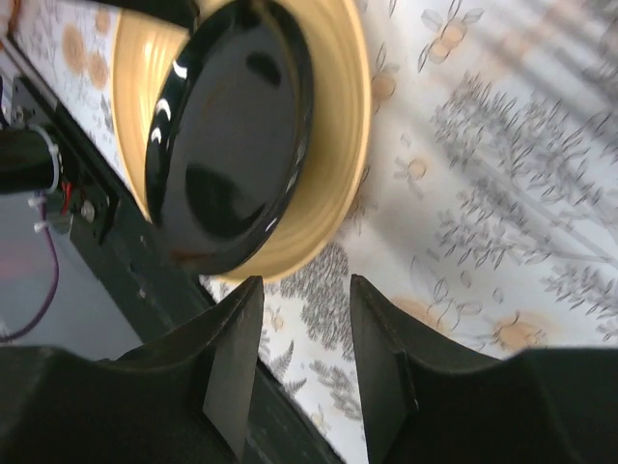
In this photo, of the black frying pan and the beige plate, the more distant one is the beige plate.
